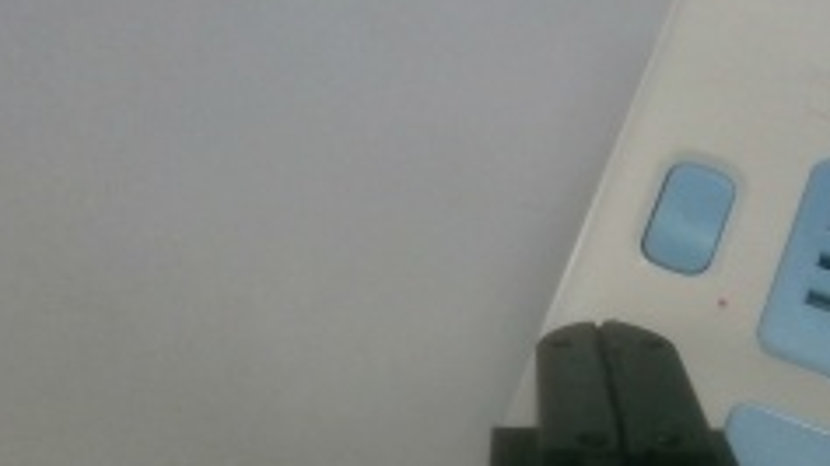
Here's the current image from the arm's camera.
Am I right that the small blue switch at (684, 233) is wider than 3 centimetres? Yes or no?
No.
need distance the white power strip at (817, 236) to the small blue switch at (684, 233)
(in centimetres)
2.1 centimetres.
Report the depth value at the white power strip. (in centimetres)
12.0 centimetres.
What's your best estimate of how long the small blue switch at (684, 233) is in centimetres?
1.7 centimetres.
